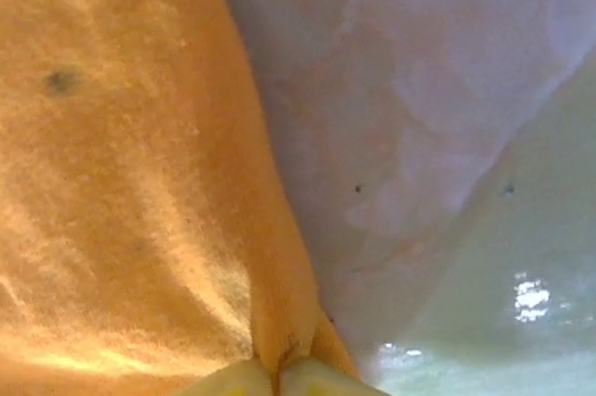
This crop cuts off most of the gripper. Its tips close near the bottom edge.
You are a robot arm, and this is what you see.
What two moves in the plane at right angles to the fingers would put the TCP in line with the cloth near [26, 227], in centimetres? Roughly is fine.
4 centimetres to the left / 2 centimetres up

